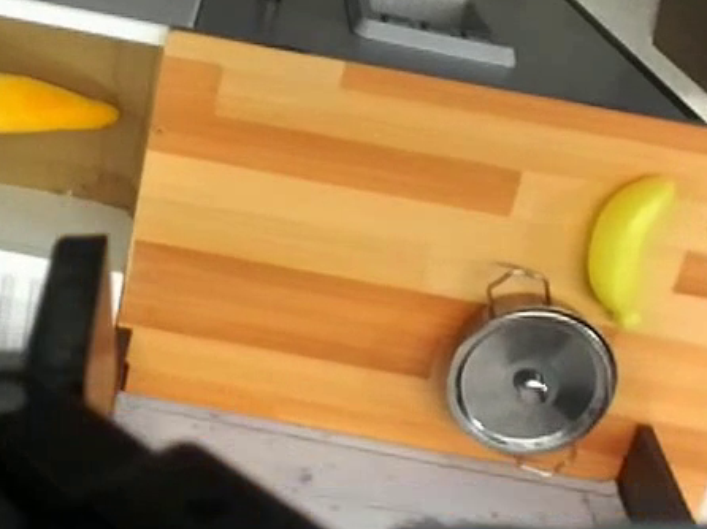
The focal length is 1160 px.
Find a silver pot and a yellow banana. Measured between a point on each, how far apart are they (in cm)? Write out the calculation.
Silver pot: at (533, 360), depth ≈ 72.1 cm
Yellow banana: at (639, 205), depth ≈ 68.2 cm
Offset across the image ≈ 11.1 cm
Depth offset = 72.1 − 68.2 = 3.9 cm
Distance = √(offset across the image² + depth offset²) = √(11.1² + 3.9²) = 11.8 cm
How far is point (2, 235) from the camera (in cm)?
74.4
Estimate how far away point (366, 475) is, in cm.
73.3
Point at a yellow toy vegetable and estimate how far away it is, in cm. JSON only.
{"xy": [13, 102], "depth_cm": 76.1}
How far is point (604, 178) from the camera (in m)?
0.697
